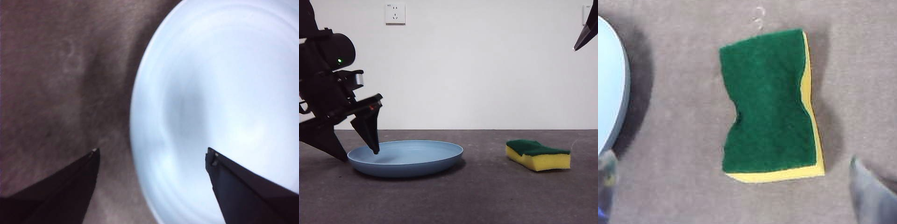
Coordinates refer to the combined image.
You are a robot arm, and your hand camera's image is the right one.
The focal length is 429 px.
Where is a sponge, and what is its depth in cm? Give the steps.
Position in the image: (771, 104)
Edges: (758, 35), (775, 180)
Size in the image = sqrt((775 - 758)**2 + (180 - 35)**2) = 146 px
Physical size ~ 10.4 cm
Depth = focal length * physical size / size in the image = 429 * 10.4 / 146 = 30.6 cm
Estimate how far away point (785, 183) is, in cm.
30.9
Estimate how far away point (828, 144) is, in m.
0.30
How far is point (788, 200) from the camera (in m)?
0.30
